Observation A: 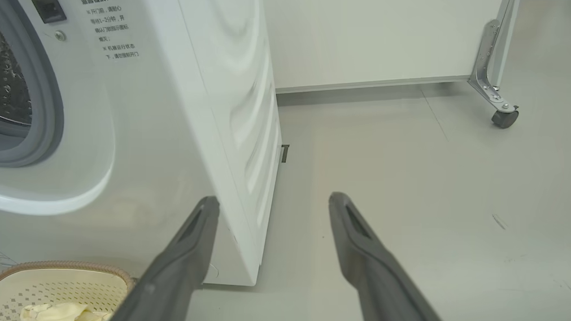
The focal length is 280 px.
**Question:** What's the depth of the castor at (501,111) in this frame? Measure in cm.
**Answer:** 74 cm

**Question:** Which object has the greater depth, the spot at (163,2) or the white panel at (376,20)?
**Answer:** the white panel at (376,20)

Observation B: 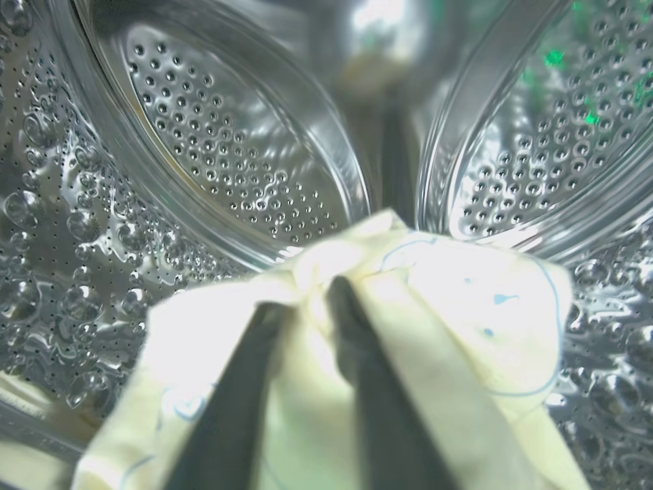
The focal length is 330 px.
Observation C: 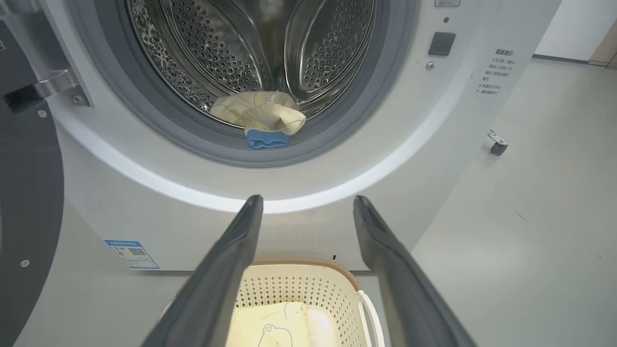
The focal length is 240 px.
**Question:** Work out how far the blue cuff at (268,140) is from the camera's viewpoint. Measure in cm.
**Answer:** 34 cm

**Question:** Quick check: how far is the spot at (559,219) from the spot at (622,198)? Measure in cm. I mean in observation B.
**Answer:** 4 cm

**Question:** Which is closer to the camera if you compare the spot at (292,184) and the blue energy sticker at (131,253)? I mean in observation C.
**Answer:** the spot at (292,184)

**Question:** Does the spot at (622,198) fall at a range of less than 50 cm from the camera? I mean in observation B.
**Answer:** yes

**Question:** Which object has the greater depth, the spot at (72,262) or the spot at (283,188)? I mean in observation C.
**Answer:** the spot at (72,262)

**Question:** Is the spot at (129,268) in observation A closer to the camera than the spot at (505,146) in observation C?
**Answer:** yes

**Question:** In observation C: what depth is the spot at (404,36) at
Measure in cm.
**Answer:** 23 cm

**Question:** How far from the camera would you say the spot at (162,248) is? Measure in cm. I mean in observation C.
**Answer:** 42 cm

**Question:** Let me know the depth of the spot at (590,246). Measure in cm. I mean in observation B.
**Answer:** 27 cm

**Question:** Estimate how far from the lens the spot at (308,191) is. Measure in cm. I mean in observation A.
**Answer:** 66 cm

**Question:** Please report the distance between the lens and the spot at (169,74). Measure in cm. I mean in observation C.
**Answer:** 34 cm

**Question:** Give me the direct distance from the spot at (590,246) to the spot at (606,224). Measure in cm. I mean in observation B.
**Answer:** 2 cm

